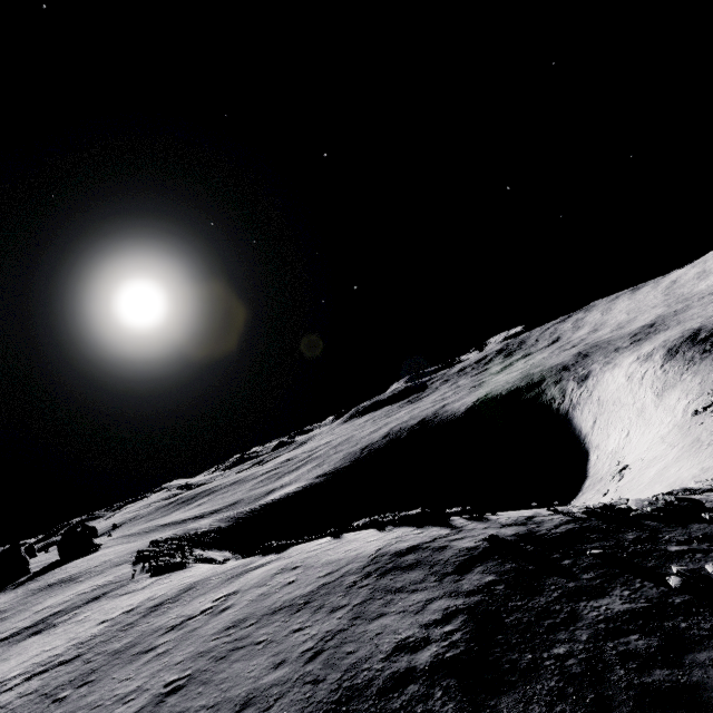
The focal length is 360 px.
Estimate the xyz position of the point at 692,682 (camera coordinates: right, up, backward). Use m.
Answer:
(6.83, -6.62, -7.25)

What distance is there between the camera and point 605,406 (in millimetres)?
66250

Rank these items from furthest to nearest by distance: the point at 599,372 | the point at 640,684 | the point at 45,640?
the point at 599,372, the point at 45,640, the point at 640,684

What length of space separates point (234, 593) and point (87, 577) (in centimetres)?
3924

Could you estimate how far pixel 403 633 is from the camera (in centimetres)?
1045

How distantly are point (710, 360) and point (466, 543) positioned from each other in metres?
59.8

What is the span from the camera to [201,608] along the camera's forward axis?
17.1 meters

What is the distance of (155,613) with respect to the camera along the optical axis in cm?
1925

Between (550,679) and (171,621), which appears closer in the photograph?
(550,679)

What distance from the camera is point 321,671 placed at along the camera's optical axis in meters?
9.85

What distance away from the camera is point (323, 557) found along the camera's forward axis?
17.5m

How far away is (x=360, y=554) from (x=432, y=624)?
6.37 meters

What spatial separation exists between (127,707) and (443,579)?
35.8 feet

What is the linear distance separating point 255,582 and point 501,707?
13.5 m

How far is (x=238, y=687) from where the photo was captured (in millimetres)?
10320

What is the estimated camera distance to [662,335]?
75750mm

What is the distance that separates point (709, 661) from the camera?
7656mm

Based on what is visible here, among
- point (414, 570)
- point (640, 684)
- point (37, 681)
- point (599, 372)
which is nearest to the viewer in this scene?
point (640, 684)

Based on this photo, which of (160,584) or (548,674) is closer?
(548,674)

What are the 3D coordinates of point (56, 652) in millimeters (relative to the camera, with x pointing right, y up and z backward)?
(-16515, -16270, -19609)

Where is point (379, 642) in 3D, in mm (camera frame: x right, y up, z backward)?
(663, -8291, -10344)

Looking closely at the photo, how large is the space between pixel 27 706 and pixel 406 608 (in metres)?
16.1

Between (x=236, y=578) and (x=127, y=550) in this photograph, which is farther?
(x=127, y=550)
